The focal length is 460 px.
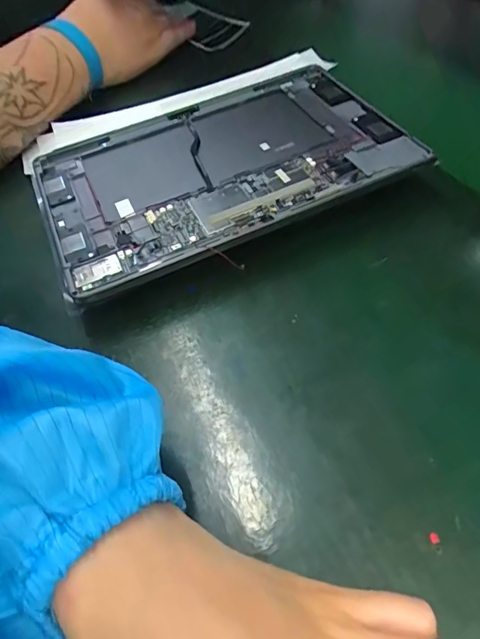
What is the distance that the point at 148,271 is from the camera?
283 millimetres

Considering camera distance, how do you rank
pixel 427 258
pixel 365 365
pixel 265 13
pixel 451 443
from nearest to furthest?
pixel 451 443 → pixel 365 365 → pixel 427 258 → pixel 265 13

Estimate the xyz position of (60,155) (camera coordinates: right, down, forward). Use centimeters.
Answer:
(-14.6, -13.3, 37.5)

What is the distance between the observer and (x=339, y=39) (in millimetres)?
869

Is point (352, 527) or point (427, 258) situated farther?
point (427, 258)

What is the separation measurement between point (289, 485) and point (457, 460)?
0.08 m

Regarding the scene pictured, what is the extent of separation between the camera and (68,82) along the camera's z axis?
45.0cm

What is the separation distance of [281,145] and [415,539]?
282mm

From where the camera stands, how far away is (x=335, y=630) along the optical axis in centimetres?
14.4

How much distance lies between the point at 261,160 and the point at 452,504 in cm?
25.8

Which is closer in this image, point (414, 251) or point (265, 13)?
point (414, 251)

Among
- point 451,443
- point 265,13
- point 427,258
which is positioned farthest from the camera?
point 265,13

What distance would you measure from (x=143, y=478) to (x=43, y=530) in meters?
0.04

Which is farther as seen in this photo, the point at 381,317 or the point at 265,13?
the point at 265,13

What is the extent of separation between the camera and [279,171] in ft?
1.08

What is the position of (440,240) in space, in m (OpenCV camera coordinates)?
(0.131, -0.052, 0.304)

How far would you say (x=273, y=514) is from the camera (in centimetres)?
21.1

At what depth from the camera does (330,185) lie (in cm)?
31.4

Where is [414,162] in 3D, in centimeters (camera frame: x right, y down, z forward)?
(11.8, -10.7, 31.4)

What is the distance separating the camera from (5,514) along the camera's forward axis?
0.15m

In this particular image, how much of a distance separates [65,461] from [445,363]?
199 millimetres

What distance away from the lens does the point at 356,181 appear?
31.0 cm

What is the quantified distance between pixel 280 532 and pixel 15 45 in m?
0.47
